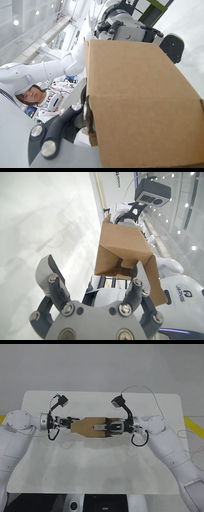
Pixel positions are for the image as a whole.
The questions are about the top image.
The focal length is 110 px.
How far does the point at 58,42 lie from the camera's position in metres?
5.973

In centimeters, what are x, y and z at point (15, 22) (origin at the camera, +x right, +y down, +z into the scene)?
(-368.4, -259.7, 375.0)

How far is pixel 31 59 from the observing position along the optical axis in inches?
200.55

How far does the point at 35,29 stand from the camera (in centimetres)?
500.0

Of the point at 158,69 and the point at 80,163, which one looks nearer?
the point at 80,163

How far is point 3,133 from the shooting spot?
27.7 cm

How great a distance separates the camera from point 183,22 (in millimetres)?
307

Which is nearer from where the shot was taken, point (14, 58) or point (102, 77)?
point (102, 77)

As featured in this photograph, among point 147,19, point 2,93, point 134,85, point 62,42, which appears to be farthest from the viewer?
point 62,42

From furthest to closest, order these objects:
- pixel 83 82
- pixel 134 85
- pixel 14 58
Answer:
pixel 14 58
pixel 83 82
pixel 134 85

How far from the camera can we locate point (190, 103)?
0.071m

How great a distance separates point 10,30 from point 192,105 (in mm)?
5846

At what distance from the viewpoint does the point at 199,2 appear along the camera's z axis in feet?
0.882

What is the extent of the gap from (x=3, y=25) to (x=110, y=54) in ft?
18.140

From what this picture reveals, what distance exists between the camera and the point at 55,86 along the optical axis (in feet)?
3.174

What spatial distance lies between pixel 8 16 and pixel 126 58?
5.600 m

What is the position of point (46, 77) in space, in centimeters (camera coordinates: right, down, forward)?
(-26.5, -3.3, 46.9)

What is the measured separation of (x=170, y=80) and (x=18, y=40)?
6.272m

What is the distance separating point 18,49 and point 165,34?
6.254 m

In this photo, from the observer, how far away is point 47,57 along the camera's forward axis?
17.982 feet

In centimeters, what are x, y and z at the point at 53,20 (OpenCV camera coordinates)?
(-302.5, -396.4, 581.4)

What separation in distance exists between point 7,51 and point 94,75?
5.913 m

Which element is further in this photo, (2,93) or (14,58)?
(14,58)
